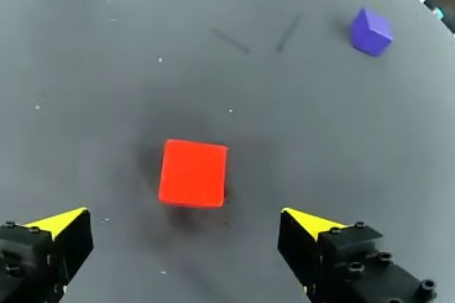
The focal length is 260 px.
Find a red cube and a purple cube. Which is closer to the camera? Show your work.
Red cube: pixel (193, 166), depth ≈ 12.0 cm
Purple cube: pixel (372, 36), depth ≈ 18.1 cm
Comparison: 12.0 < 18.1
Answer: red cube
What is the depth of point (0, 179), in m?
0.136
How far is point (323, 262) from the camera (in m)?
0.065
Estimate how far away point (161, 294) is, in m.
0.121
